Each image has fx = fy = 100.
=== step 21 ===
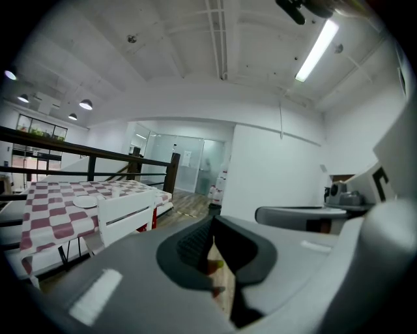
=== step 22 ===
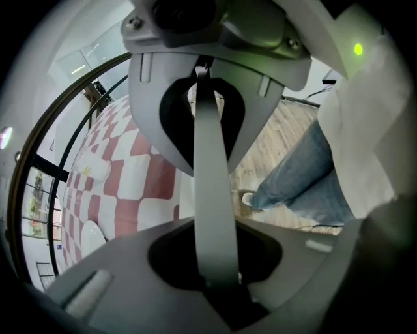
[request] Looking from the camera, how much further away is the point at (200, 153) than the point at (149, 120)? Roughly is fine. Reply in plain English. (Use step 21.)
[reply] Roughly 1.6 m farther from the camera.
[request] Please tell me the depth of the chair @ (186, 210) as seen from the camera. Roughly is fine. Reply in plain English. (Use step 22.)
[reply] That's 0.2 m.
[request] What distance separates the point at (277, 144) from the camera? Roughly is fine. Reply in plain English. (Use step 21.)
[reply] Maybe 1.9 m.
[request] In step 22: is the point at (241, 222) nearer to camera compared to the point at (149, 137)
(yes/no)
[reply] no
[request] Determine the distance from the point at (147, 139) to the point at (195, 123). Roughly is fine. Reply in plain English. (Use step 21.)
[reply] 2.4 m or so.
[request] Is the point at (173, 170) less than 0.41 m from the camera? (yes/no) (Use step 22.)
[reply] yes
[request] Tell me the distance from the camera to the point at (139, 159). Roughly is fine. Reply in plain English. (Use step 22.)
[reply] 0.2 m, roughly.
